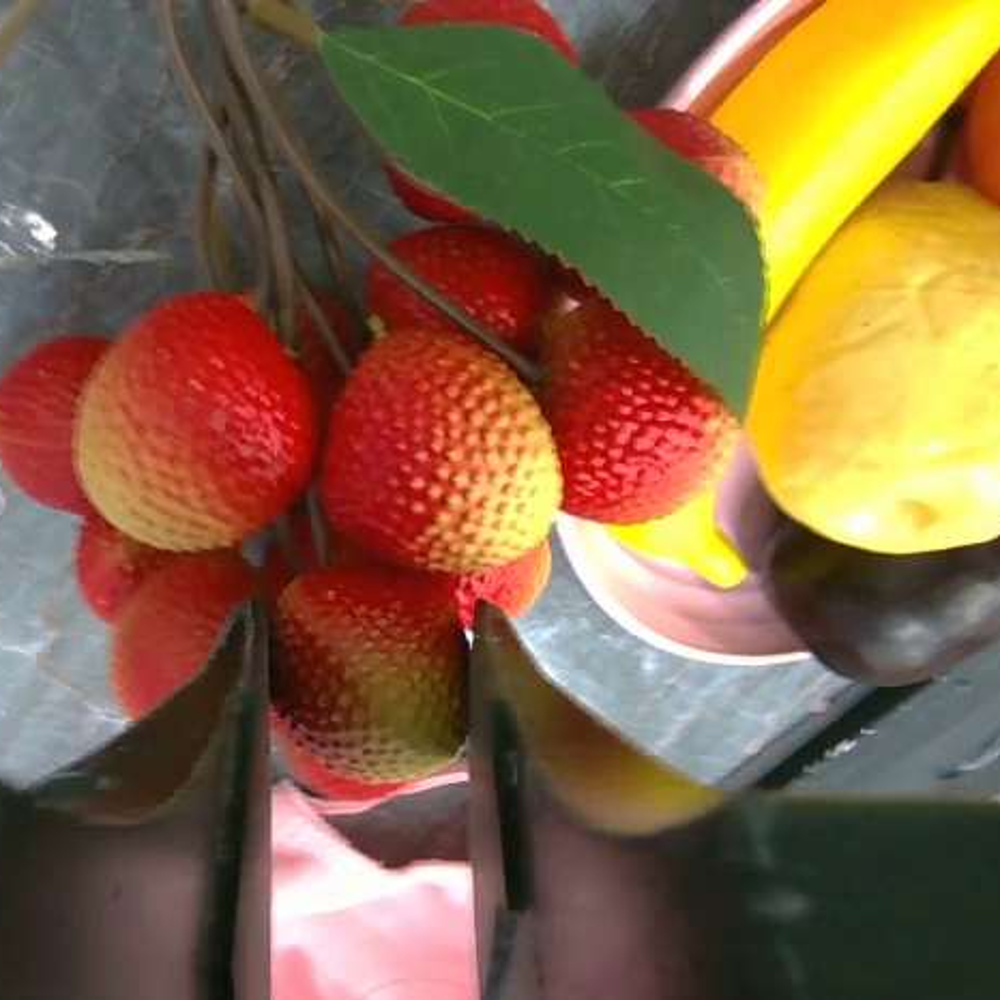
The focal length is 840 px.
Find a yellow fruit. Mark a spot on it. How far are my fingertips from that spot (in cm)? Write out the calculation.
Where the fingertips would meet: at (382, 623), depth ~ 14.9 cm
Yellow fruit: at (906, 417), depth ~ 17.1 cm
Ahead = object depth - fingertip depth = 17.1 - 14.9 = 2.2 cm
Right of the fingertips ~ 10.7 cm
Down from the fingertips ~ -3.9 cm
Total distance = sqrt(ahead**2 + right**2 + down**2) = sqrt(2.2**2 + 10.7**2 + (-3.9)**2) = 11.6 cm
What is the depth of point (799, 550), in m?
0.235
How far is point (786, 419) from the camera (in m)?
0.187
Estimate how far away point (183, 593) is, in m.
0.138
